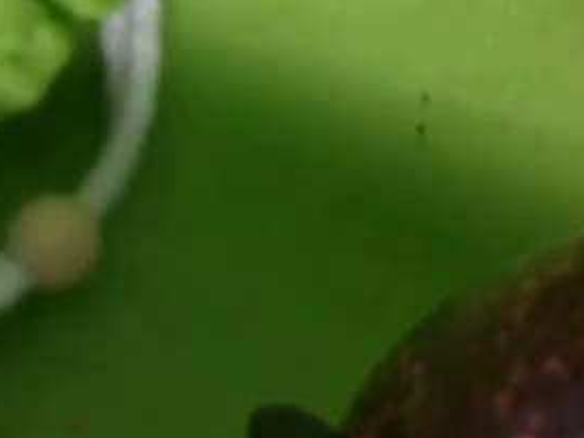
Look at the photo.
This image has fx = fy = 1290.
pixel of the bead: x=45, y=244
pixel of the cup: not in the image
